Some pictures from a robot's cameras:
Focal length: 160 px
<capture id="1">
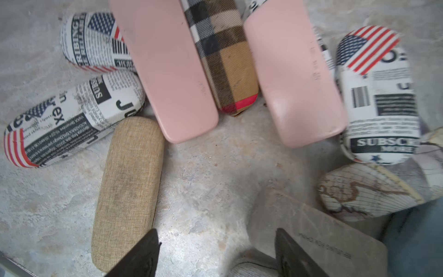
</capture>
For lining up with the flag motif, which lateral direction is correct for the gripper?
right

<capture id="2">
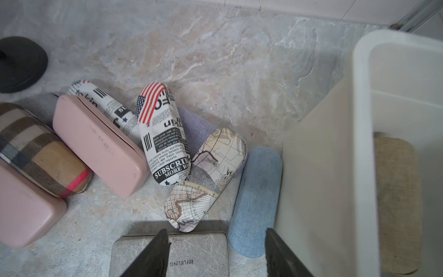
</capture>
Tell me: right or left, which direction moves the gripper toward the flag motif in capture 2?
left

